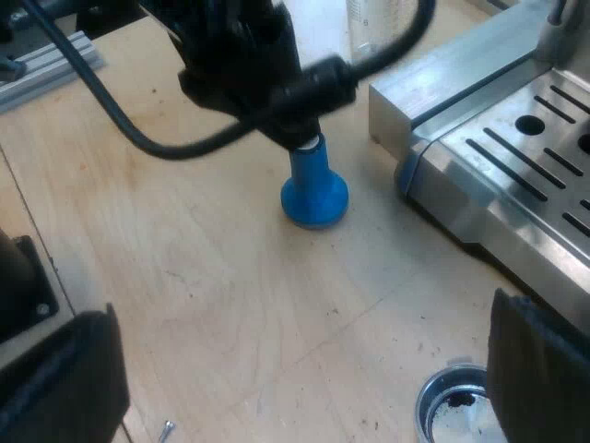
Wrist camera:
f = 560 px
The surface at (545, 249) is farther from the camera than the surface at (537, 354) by 23.5 centimetres.
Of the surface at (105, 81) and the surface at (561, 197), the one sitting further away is the surface at (105, 81).
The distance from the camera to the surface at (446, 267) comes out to 38.6 centimetres.
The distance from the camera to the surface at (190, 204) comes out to 44.5 centimetres.
